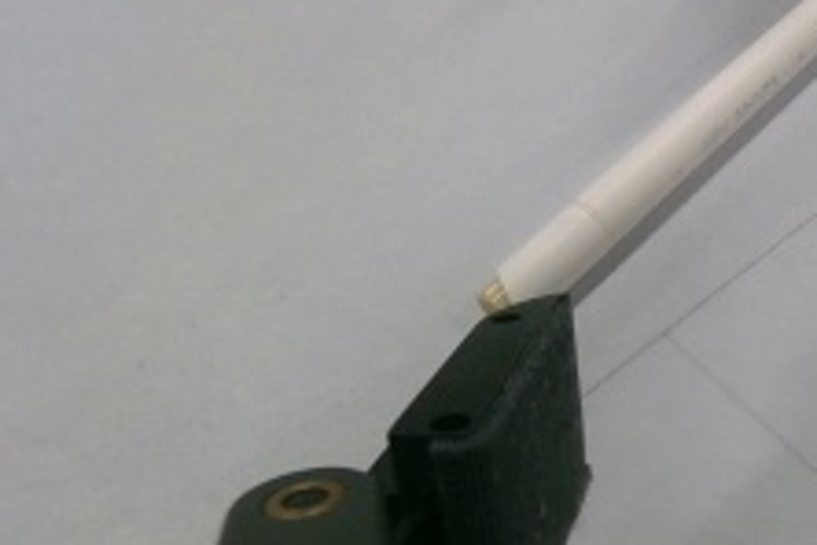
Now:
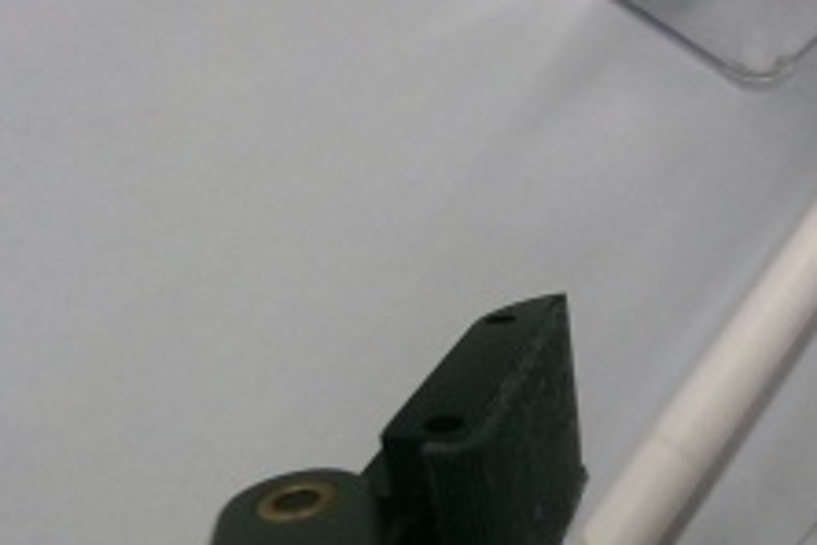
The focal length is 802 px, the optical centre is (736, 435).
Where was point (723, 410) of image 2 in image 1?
[636, 196]
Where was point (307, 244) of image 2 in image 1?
[292, 60]
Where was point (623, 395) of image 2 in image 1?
[554, 194]
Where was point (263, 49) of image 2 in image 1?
out of view
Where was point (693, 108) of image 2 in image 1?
out of view
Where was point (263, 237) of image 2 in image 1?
[253, 51]
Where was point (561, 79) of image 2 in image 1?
out of view
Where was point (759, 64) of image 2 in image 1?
out of view
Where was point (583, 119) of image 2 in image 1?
out of view
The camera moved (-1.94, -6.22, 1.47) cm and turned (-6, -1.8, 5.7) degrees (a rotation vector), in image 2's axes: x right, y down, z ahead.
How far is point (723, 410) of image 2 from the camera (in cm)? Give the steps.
Same point in image 1: (636, 196)
Lens distortion: small
Corrected for the turn = (636, 196) rotated by (6, 1.8, -5.7) degrees = (630, 113)
Disparity in y = 113 - 410 = -297 px
Pixels from centre = 113 - 435 = -322 px
Depth = (focal length * move down - pixels from centre * move ahead) / disparity = (802 * (-6.22) - (-322) * 1.47) / (-297) = (-4988.44 - (-473.34)) / (-297) = -4515.1 / (-297) = 15.2 cm
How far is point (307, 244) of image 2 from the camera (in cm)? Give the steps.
Same point in image 1: (292, 60)
Lens distortion: small
Corrected for the turn = (292, 60) rotated by (6, 1.8, -5.7) degrees = (262, 8)
Disparity in y = 8 - 244 = -236 px
Pixels from centre = 8 - 435 = -427 px
Depth = (focal length * move down - pixels from centre * move ahead) / disparity = (802 * (-6.22) - (-427) * 1.47) / (-236) = (-4988.44 - (-627.69)) / (-236) = -4360.75 / (-236) = 18.5 cm
